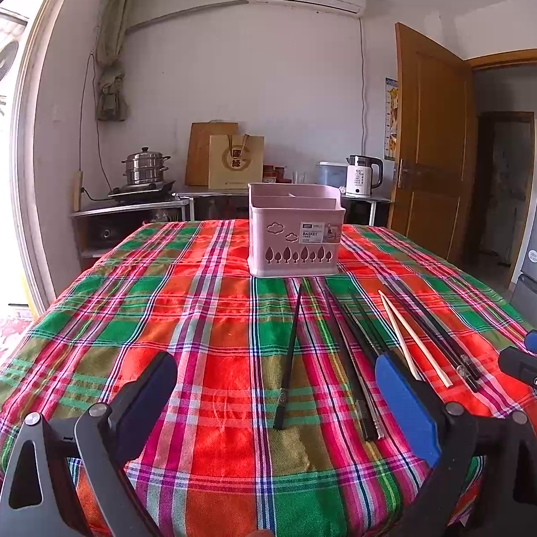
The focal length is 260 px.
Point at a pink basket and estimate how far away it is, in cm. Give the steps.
Pixel: (295, 221)
Edges: (250, 230), (341, 231)
Apparent size = sqrt((341 - 250)**2 + (231 - 230)**2) = 91 px
True size ~ 14.2 cm
Distance = focal length * true size / apparent size = 260 * 14.2 / 91 = 40.6 cm
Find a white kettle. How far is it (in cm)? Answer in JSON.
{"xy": [360, 170], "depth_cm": 129.0}
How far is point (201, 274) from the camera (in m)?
0.400
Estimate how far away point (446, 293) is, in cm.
37.9
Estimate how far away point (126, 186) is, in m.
1.241
